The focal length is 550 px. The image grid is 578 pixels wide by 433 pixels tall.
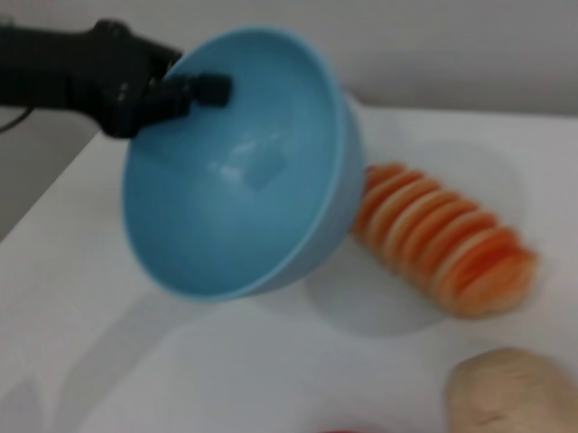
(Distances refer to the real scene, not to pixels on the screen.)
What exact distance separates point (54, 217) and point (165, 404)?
36.7 centimetres

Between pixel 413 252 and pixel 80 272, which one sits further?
pixel 80 272

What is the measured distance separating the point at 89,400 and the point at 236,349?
13.8 cm

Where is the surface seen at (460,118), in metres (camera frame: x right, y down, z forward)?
(0.128, -0.077, 0.425)

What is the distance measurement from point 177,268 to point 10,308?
0.354m

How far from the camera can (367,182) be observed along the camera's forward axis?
365mm

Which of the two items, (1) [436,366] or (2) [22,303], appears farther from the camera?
(2) [22,303]

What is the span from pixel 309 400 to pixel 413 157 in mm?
200

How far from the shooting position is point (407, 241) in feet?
1.041

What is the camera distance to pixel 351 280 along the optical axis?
372 millimetres

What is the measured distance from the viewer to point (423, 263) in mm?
309

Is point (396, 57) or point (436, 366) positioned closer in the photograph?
point (436, 366)

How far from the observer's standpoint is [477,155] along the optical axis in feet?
1.288

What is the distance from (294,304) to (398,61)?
22.8 centimetres

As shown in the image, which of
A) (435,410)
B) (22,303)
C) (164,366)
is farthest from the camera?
(22,303)

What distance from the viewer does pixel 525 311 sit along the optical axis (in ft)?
0.998

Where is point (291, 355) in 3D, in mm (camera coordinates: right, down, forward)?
(-3, 91, 359)

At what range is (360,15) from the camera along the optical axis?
1.467ft

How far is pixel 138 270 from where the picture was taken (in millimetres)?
511

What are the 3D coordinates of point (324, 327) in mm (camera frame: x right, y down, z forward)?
(19, 72, 359)

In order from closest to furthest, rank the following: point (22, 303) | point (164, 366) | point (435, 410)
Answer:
point (435, 410) → point (164, 366) → point (22, 303)

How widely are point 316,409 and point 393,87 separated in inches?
11.64

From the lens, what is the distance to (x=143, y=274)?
503 mm
